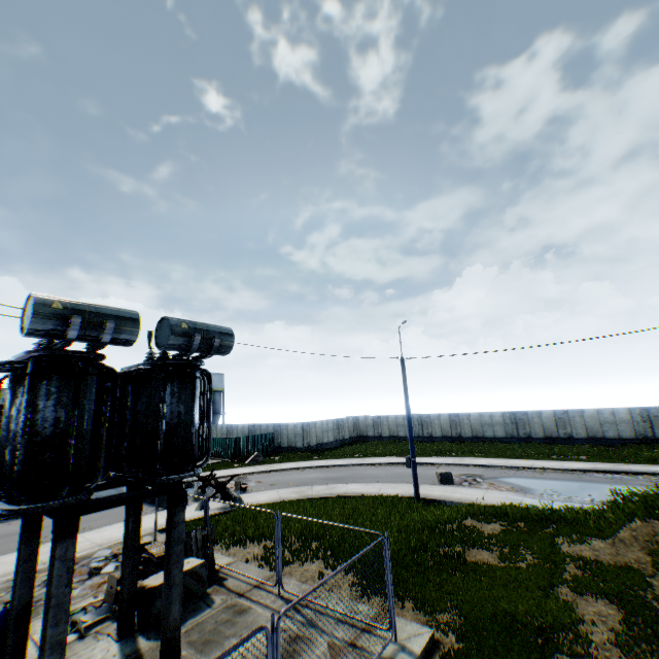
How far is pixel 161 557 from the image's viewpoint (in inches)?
427

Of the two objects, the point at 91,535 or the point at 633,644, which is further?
the point at 91,535

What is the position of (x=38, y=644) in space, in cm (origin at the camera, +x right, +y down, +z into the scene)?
(-711, 769, 805)

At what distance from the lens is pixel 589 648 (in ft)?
22.0

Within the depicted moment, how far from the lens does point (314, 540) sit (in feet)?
44.3

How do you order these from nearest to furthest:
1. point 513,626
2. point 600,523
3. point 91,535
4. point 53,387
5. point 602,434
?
point 53,387
point 513,626
point 600,523
point 91,535
point 602,434

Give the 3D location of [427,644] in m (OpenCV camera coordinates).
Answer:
(2.21, 7.07, 7.41)

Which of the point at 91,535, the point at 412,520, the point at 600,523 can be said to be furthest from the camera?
the point at 91,535

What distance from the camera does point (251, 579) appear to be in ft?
34.6

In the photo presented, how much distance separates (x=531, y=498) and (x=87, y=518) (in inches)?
958

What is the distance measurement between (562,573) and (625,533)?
9.12 ft

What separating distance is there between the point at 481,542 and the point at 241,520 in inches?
401

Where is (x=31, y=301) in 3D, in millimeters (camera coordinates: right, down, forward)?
(-5418, -515, 5988)

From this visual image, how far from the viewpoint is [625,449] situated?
2855 cm

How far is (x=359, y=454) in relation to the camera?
35.7 m

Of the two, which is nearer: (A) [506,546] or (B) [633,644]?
(B) [633,644]

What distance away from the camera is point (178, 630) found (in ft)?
23.9

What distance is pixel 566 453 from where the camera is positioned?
2841cm

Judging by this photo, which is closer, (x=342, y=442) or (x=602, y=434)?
(x=602, y=434)

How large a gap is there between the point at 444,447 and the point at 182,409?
33.3 meters

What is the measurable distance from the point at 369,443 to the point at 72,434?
39698mm

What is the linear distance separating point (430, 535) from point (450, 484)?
33.5 feet

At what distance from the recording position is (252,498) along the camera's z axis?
2003 centimetres
